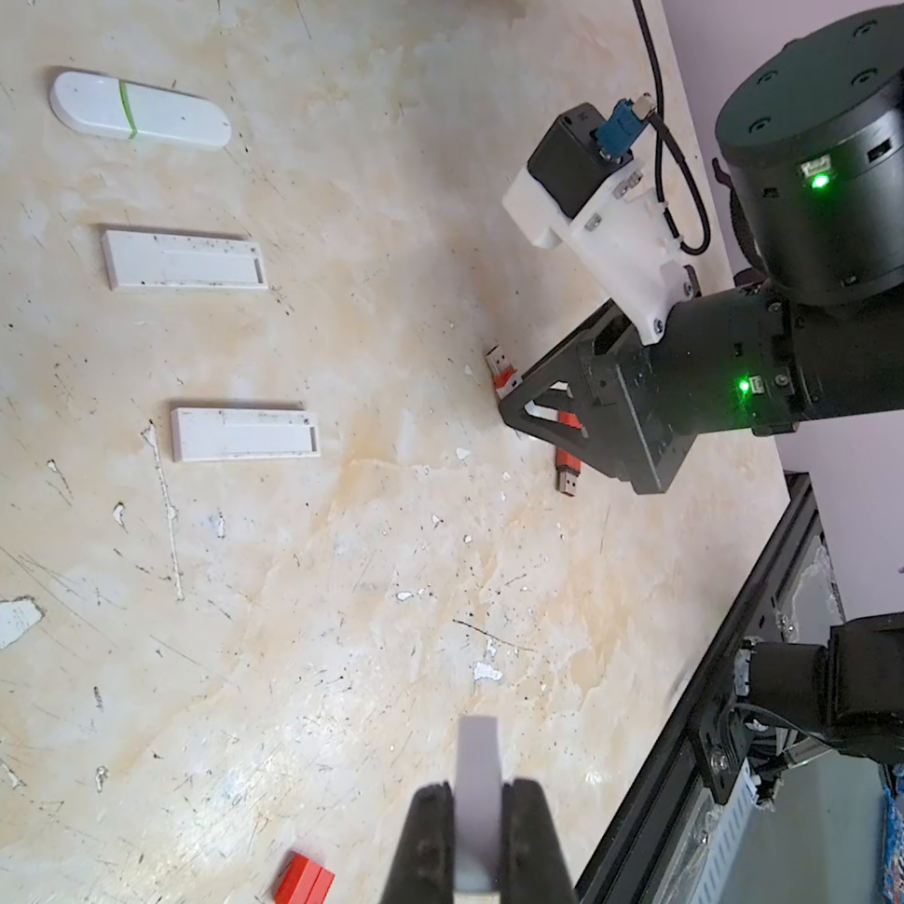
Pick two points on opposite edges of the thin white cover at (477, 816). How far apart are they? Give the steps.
Actual span ≈ 2.7 cm
Endpoints: (477, 716), (477, 894)
Span in the image = 894 − 716 = 178 px
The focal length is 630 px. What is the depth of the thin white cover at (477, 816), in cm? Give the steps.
Distance = focal length × actual span ÷ span in the image = 630 × 2.7 ÷ 178 = 9.6 cm
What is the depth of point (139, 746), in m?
0.199
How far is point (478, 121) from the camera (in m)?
0.367
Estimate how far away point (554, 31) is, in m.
0.445
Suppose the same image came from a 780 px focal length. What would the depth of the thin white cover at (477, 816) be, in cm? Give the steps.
Distance = focal length × actual span ÷ span in the image = 780 × 2.7 ÷ 178 = 11.8 cm
